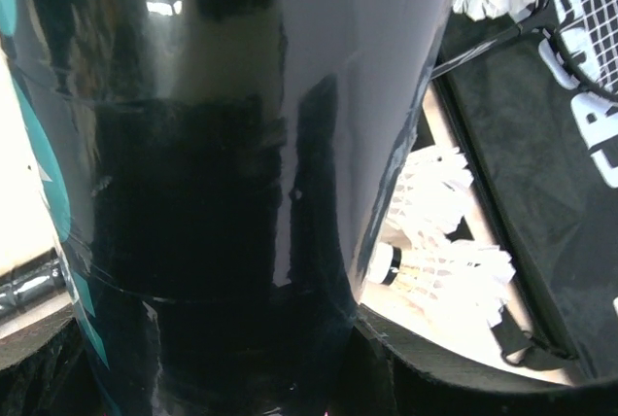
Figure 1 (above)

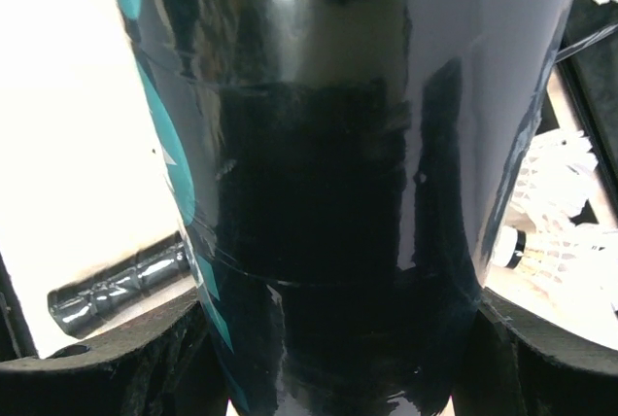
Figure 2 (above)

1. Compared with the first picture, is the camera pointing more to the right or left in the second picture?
left
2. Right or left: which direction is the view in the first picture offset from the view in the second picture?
right
